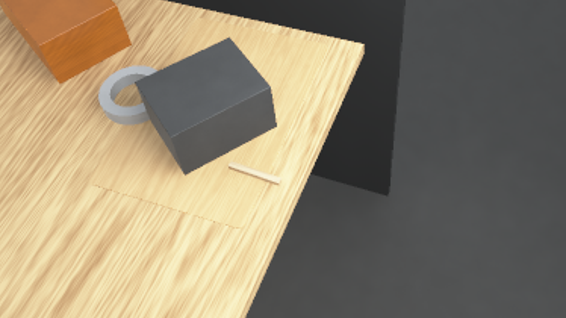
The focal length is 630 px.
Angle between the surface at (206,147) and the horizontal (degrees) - 90 deg
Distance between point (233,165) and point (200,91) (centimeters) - 12.7 centimeters
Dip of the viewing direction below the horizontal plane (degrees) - 54 deg
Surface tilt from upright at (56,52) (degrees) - 0 deg
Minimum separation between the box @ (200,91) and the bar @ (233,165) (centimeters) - 2.2 centimeters
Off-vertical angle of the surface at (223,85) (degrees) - 90 deg
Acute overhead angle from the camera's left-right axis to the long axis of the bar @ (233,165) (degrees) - 25 deg
